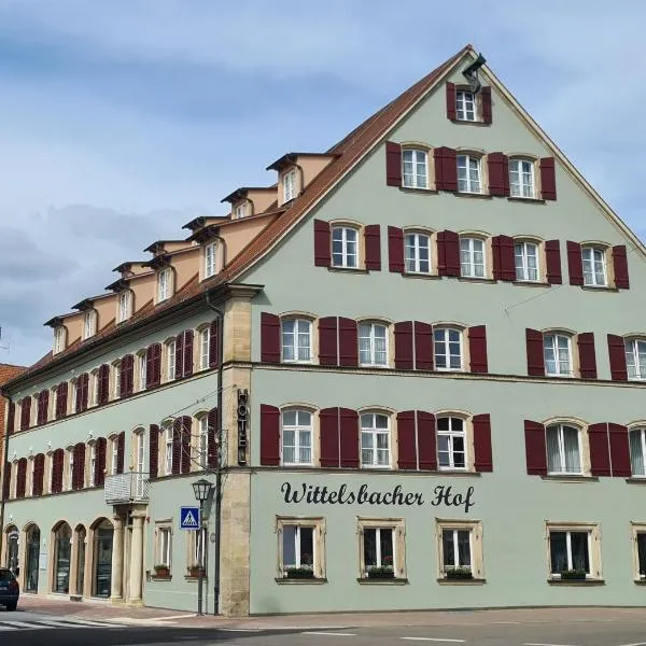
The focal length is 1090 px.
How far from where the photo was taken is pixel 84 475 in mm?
45375

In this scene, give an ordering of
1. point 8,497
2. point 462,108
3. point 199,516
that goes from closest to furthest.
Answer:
1. point 199,516
2. point 462,108
3. point 8,497

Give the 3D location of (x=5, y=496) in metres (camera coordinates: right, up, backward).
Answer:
(-16.15, -8.86, -55.59)

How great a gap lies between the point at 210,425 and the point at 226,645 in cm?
1392

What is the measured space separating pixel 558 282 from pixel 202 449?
45.7 feet

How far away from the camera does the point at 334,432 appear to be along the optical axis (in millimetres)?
34750

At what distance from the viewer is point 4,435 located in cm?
5819

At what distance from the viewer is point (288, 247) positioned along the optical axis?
117 ft

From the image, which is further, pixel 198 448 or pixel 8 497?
pixel 8 497

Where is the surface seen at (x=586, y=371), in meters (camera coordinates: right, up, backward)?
(9.25, -1.72, -38.34)

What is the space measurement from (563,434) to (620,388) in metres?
2.86

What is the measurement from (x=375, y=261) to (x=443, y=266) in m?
2.49

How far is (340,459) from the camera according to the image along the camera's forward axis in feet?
114

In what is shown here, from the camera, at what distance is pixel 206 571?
34.1 m

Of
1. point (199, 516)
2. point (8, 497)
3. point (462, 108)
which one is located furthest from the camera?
point (8, 497)

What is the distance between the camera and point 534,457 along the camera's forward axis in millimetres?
36875

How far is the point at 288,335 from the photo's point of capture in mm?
35406

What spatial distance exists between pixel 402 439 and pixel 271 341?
530cm

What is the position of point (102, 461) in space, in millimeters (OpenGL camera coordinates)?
(-8840, -5555, -43812)

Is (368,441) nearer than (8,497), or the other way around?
(368,441)

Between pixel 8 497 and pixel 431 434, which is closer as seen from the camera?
pixel 431 434

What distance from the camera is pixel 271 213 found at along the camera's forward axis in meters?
39.6

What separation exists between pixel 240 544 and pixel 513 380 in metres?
11.0
